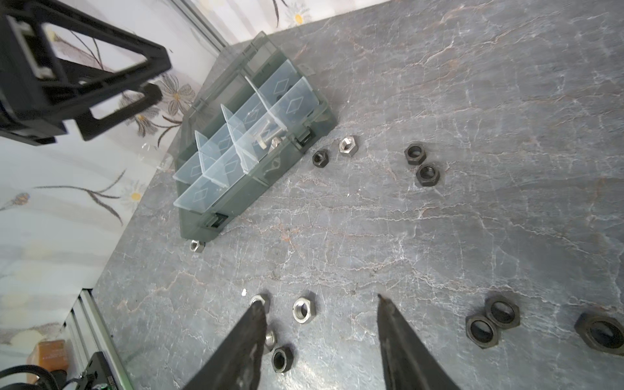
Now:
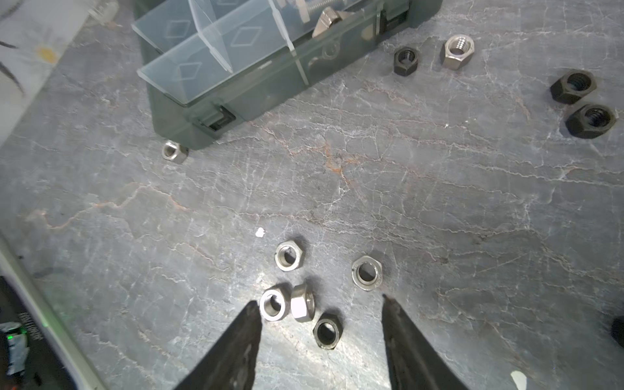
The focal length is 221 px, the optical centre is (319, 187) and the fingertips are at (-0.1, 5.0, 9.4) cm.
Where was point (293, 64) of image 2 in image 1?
[252, 179]
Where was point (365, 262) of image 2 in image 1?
[300, 302]
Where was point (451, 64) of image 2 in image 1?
[346, 154]
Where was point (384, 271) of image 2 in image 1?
[316, 308]
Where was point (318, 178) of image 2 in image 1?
[276, 246]
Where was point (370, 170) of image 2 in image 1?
[306, 235]
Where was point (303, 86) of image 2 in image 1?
[266, 187]
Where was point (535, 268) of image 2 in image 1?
[410, 288]
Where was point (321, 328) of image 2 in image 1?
[276, 357]
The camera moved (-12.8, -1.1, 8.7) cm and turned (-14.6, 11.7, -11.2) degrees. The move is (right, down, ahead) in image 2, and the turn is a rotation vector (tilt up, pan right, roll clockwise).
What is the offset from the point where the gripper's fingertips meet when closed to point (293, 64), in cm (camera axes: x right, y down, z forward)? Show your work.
Match in image 1: (252, 179)
Lens distortion: small
Corrected for the turn = (252, 179) rotated by (14.6, -11.7, 11.2) degrees = (203, 97)
Shift in x = 203 - 293 = -90 px
Pixels from centre = 203 - 319 = -116 px
Depth = (focal length × move right - pixels from centre × move ahead) / shift = (221 × (-12.8) - (-116) × 8.7) / (-90) = (-2828.8 - (-1009.2)) / (-90) = -1819.6 / (-90) = 20.2 cm
Right of the camera ≈ -2.4 cm
Down from the camera ≈ -10.5 cm
Offset = (right, down, depth) - fingertips = (-2.4, -10.5, 20.2) - (-0.1, 5.0, 9.4) = (-2.3, -15.5, 10.8) cm
Between the fingers? no
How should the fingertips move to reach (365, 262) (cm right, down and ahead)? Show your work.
Match in image 1: (300, 302)
Lens distortion: small
Corrected for the turn = (300, 302) rotated by (14.6, -11.7, 11.2) degrees = (241, 232)
Shift in x = 241 - 365 = -124 px
Pixels from centre = 241 - 319 = -78 px
Depth = (focal length × move right - pixels from centre × move ahead) / shift = (221 × (-12.8) - (-78) × 8.7) / (-124) = (-2828.8 - (-678.6)) / (-124) = -2150.2 / (-124) = 17.3 cm
Right of the camera ≈ 3.5 cm
Down from the camera ≈ 5.5 cm
Offset = (right, down, depth) - fingertips = (3.5, 5.5, 17.3) - (-0.1, 5.0, 9.4) = (3.6, 0.5, 7.9) cm
Between the fingers? no
